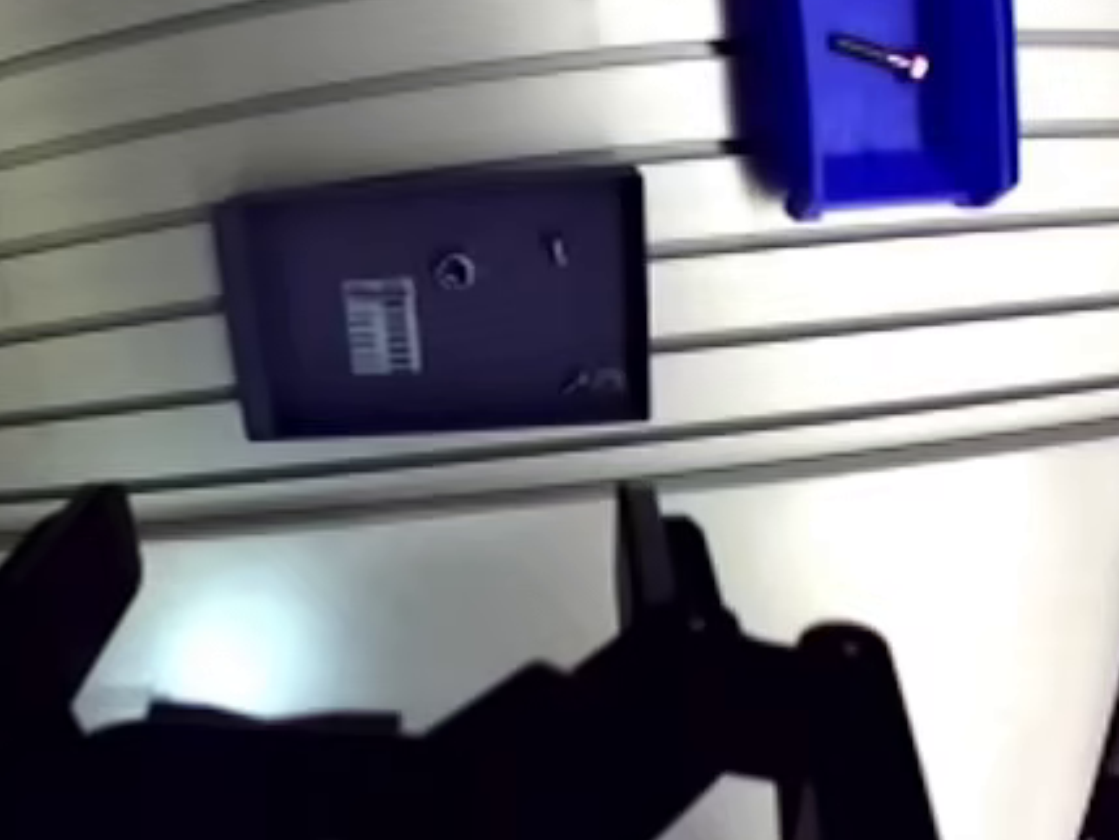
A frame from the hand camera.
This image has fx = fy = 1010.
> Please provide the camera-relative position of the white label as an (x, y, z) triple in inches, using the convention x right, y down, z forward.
(-3.4, -1.9, 19.8)
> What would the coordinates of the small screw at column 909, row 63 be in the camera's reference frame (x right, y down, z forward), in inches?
(7.0, -6.4, 17.8)
